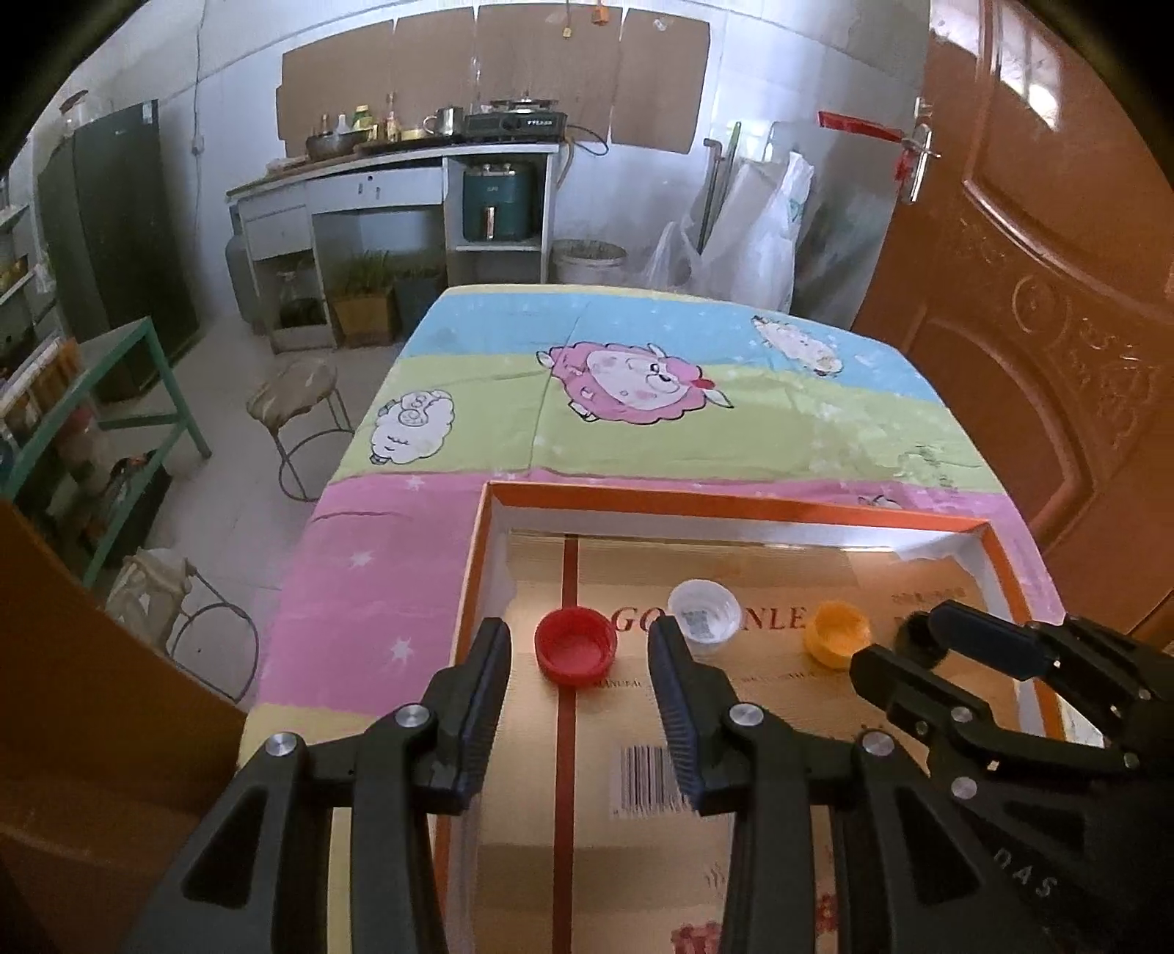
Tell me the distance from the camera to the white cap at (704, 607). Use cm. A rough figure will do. 18 cm.
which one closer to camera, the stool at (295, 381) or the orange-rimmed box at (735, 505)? The orange-rimmed box.
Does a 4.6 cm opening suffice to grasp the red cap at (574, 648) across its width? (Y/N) Y.
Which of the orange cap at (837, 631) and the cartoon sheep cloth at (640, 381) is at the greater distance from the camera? The cartoon sheep cloth.
